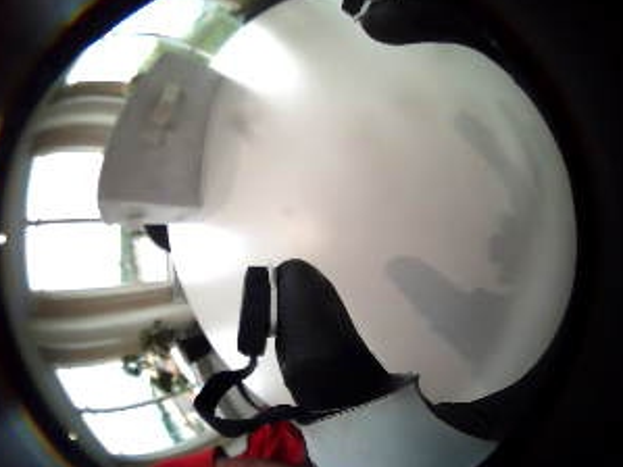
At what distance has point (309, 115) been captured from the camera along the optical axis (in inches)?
4.21

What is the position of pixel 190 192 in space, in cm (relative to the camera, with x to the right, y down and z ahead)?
(-16.1, -5.6, 17.4)

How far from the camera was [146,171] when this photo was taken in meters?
0.120

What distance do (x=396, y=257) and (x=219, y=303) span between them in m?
0.185

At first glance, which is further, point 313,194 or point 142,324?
point 142,324

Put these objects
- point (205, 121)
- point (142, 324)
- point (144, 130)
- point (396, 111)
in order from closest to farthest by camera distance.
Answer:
point (396, 111), point (144, 130), point (205, 121), point (142, 324)

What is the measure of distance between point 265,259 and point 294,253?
29 mm

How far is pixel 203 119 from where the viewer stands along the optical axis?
0.185 meters

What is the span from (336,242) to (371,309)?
44 mm

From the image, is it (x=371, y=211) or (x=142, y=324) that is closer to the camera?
(x=371, y=211)

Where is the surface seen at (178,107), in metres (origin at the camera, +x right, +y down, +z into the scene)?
(-0.187, -0.197, 0.144)

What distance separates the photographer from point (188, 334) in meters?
1.503

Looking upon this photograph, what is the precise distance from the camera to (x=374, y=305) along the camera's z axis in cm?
8.7

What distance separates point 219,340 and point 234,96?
1.124ft

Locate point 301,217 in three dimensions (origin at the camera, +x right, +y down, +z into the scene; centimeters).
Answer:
(-0.7, -1.1, 11.1)

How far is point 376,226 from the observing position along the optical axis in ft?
0.290

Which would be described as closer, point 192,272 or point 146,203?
point 146,203

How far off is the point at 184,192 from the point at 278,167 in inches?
5.81

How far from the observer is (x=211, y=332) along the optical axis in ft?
0.594

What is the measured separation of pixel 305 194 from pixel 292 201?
1.1 cm

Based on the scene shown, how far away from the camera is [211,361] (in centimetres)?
146.8

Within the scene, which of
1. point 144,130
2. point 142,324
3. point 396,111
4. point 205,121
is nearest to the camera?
point 396,111

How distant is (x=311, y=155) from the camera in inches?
4.21
